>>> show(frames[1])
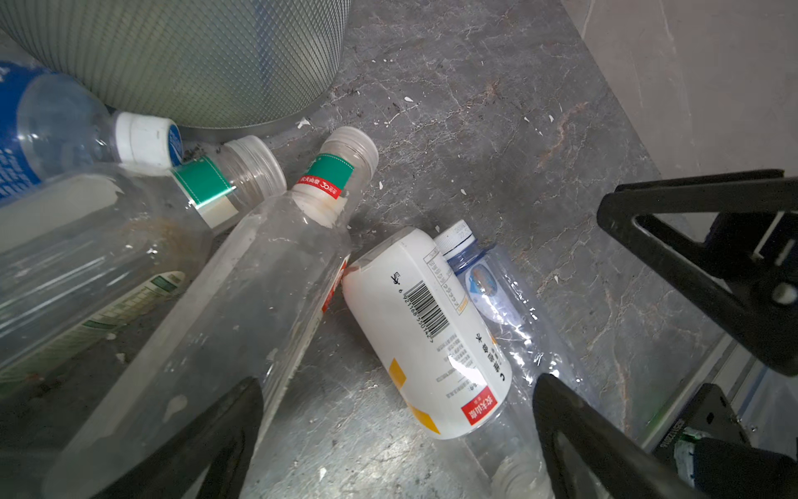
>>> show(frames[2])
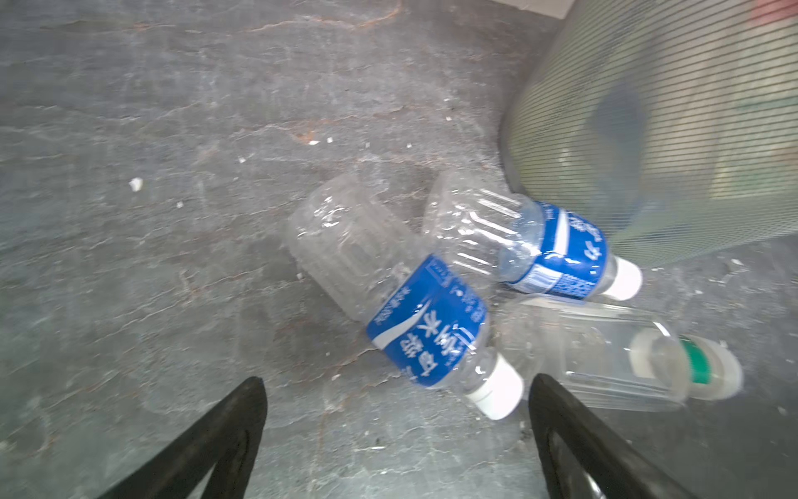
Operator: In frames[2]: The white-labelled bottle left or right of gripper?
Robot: right
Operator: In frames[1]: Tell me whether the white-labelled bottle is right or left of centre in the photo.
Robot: left
